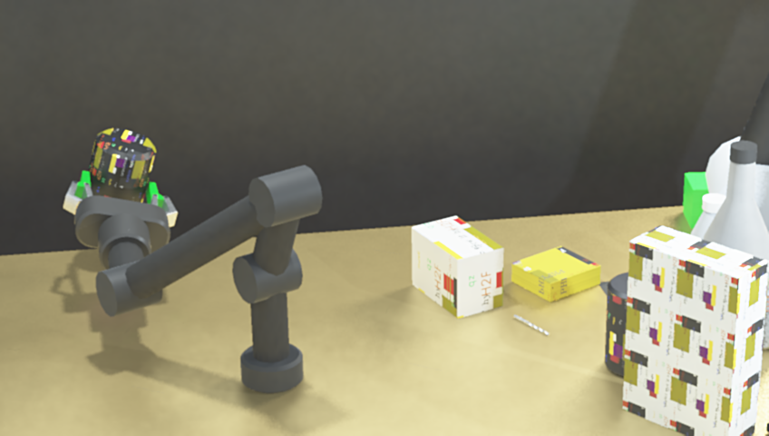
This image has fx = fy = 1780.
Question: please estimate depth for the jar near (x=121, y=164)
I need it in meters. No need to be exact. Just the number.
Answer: 2.3

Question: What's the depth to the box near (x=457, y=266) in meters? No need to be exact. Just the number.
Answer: 2.2

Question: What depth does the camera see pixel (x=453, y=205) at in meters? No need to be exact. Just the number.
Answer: 2.7

